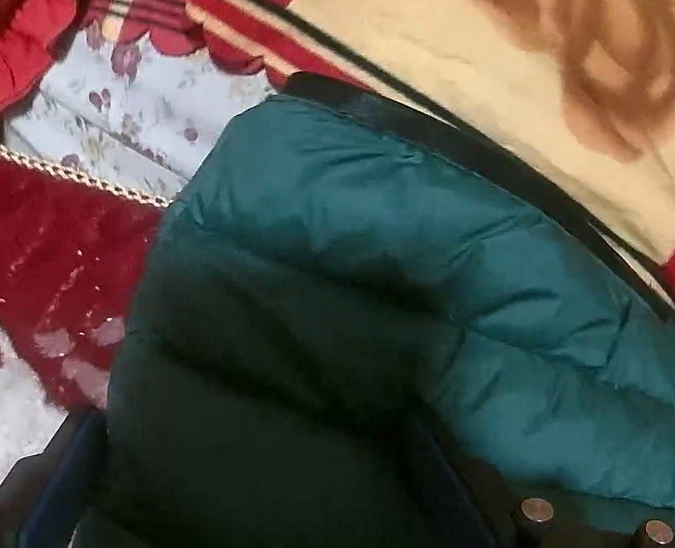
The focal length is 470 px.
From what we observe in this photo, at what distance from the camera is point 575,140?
237mm

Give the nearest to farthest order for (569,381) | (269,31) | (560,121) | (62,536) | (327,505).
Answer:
(62,536), (327,505), (569,381), (269,31), (560,121)

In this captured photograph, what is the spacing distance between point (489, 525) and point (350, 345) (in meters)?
0.06

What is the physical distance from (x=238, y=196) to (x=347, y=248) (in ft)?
0.11

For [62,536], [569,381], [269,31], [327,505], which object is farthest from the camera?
[269,31]

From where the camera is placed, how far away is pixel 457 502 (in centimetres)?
8.1

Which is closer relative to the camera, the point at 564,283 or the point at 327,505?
the point at 327,505

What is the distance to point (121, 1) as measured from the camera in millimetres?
211

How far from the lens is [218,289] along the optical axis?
0.12 metres

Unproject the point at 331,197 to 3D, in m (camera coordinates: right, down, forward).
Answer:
(-0.001, -0.021, 0.127)

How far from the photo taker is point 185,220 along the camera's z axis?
0.14 m

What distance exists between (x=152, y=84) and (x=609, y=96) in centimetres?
26.1

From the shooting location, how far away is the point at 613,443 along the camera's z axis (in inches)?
4.56

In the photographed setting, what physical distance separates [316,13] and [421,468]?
211mm

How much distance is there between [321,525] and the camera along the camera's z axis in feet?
0.30

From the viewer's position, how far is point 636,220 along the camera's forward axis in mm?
248

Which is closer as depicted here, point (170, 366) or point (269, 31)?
point (170, 366)

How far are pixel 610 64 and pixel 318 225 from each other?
8.96 inches

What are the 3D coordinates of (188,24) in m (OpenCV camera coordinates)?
(-0.073, -0.134, 0.216)

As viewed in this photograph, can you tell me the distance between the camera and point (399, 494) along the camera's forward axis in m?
0.10

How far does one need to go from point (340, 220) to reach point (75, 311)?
0.474ft

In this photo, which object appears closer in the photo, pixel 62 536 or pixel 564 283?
pixel 62 536

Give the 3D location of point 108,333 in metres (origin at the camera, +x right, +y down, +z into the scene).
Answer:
(-0.103, 0.026, 0.193)
